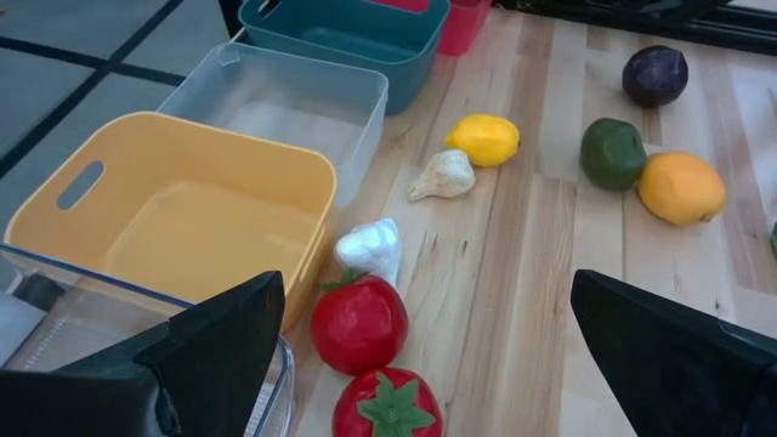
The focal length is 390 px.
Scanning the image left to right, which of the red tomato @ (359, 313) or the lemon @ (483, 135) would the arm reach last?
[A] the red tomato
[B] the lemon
B
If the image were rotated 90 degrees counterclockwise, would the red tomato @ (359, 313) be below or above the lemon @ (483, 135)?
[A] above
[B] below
B
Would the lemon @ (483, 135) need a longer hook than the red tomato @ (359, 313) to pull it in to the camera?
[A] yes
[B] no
A
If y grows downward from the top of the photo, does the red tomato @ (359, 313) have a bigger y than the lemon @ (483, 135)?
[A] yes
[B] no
A
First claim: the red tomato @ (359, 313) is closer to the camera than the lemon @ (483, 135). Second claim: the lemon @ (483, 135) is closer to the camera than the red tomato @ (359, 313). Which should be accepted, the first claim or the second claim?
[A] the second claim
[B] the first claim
B
